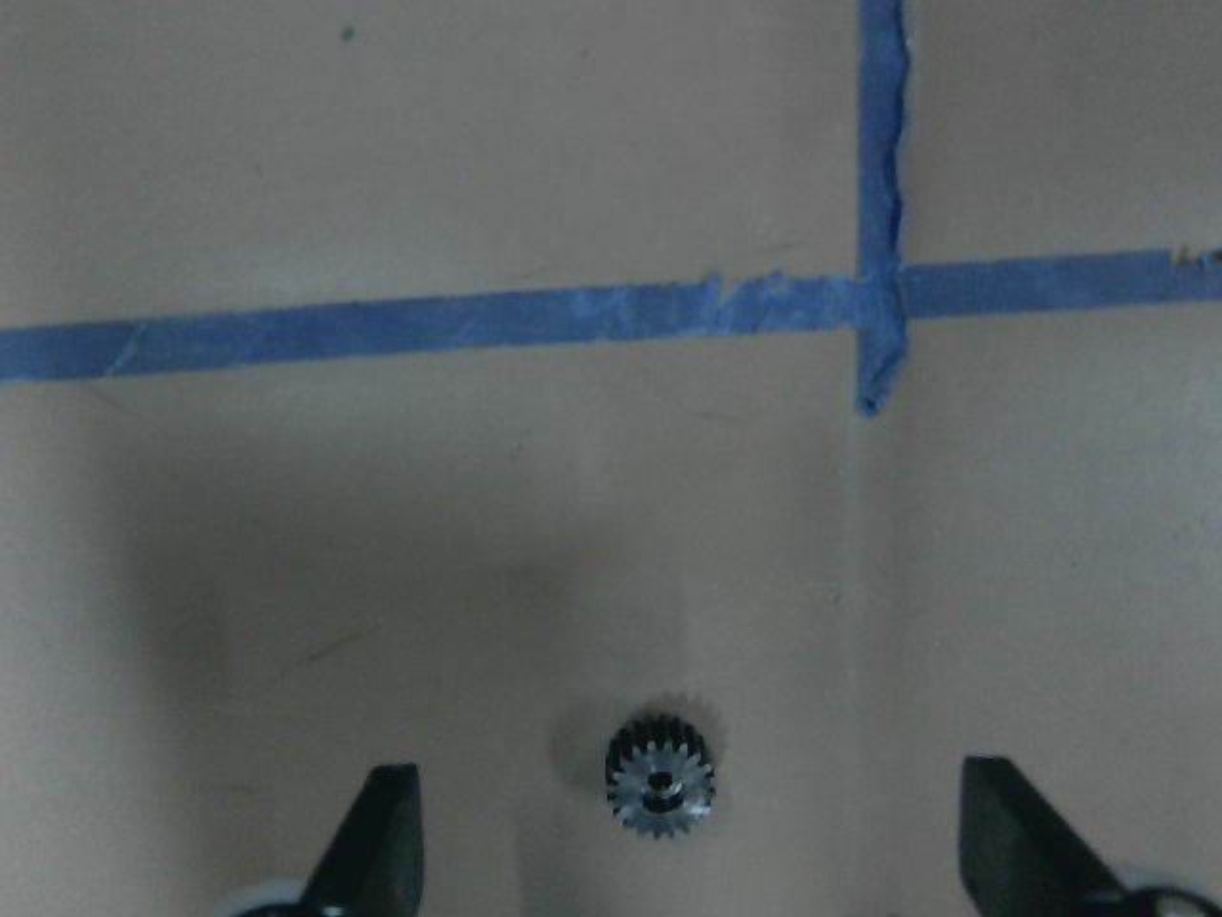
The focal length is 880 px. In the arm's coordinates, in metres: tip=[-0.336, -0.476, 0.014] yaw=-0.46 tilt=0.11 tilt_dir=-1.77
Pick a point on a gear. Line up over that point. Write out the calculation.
Gear: pixel (659, 768)
Where the gripper would land: (676, 734)
Error right in the picture: about -0.003 m
Error up in the picture: about -0.007 m
Picture right, in the arm's axes = (cos(yaw), sin(yaw)) = (cos(-0.46), sin(-0.46)) = (0.896, -0.444)
Picture up, in the arm's axes = (-sin(yaw), cos(yaw)) = (0.444, 0.896)
Move = error right * picture right + error up * picture up = -0.003 * (0.896, -0.444) + (-0.007) * (0.444, 0.896) = (-0.006, -0.005) m
Goal = tip + move = (-0.336, -0.476) + (-0.006, -0.005) = (-0.342, -0.481) m
Distance to move = sqrt((-0.006)^2 + (-0.005)^2) = 0.008 m
Lined up before the move (within 0.02 m)? 0.008 < 0.02, so yes
